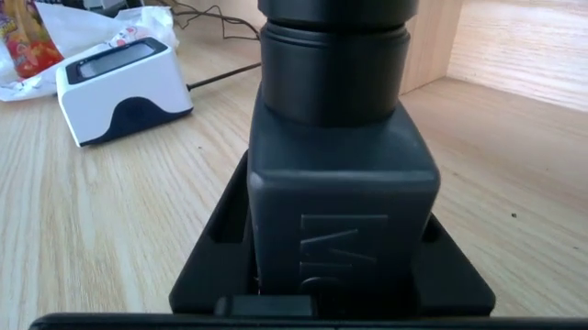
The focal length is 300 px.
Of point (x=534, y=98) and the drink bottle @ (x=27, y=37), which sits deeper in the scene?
drink bottle @ (x=27, y=37)
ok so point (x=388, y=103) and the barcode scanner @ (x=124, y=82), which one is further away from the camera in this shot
barcode scanner @ (x=124, y=82)
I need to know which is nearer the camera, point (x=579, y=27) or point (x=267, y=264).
point (x=267, y=264)
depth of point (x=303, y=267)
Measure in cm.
7.1
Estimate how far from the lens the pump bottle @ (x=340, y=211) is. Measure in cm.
6.2
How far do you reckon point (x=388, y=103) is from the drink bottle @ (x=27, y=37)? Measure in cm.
57.9
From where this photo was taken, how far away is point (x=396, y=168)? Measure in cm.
6.0
